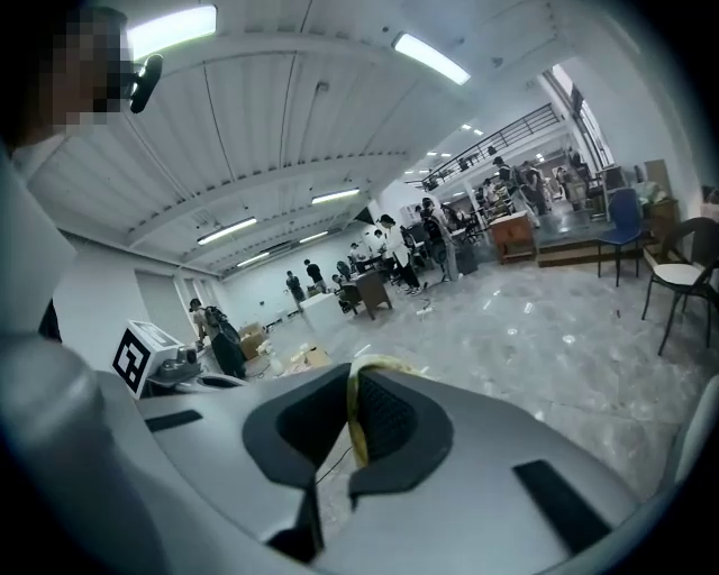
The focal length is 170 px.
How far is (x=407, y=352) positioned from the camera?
166.6 centimetres

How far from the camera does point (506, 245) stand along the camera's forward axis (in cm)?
233.7

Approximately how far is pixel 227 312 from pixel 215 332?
278.9 cm

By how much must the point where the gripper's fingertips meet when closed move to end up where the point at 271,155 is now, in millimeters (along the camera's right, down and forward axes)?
(-1193, -1864, 1827)

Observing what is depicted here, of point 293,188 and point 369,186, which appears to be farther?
point 369,186

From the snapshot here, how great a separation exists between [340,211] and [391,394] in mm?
5371

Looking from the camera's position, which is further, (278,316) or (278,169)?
(278,316)

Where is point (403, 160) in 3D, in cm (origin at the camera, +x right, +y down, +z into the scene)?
(108.2, -280.1, 330.6)

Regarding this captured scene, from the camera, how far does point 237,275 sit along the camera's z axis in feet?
15.165

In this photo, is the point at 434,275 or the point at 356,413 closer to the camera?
the point at 356,413

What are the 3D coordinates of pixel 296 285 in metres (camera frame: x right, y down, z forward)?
(-1.767, 0.074, 4.848)

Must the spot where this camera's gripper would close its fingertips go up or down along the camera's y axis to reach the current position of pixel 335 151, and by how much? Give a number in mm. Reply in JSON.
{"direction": "up", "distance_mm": 2290}

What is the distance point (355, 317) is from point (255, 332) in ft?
8.061

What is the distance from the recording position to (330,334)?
3137 mm

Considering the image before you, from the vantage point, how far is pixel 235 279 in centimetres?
459.7

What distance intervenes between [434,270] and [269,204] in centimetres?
421.6

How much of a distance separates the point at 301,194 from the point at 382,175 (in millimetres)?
2090

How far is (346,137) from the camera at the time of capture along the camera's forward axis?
2.203 metres

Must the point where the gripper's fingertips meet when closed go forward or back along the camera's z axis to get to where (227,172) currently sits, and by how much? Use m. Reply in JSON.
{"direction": "forward", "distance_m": 1.671}

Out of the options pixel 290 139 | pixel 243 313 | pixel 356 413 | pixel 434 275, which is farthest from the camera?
pixel 243 313

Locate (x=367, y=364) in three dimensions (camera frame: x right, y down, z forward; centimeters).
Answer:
(0.8, 5.3, 10.5)

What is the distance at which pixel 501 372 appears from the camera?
35.15 inches

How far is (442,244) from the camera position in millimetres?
2876

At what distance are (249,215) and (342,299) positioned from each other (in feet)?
9.209

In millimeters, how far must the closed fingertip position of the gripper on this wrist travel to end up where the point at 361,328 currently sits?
2789

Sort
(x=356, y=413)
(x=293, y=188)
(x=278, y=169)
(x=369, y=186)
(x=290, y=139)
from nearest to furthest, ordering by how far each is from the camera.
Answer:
(x=356, y=413) < (x=290, y=139) < (x=278, y=169) < (x=293, y=188) < (x=369, y=186)

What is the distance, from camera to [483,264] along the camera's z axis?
9.548 feet
